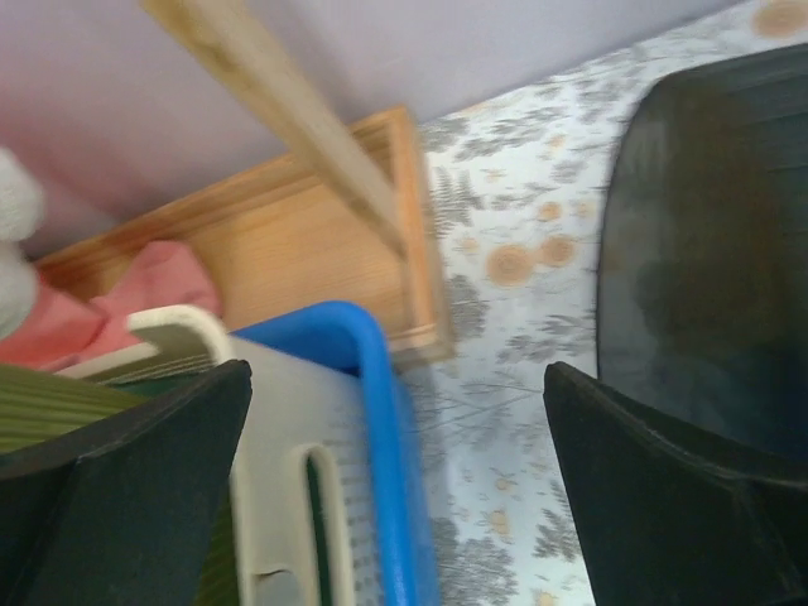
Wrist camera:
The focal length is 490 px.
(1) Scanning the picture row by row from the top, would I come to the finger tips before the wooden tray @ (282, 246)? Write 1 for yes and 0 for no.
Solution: 0.
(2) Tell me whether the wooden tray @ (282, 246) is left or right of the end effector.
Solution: Easy: left.
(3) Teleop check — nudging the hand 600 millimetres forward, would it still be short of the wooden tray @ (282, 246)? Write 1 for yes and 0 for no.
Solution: 0
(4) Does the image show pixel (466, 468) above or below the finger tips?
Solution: In the image, pixel (466, 468) is below the finger tips.
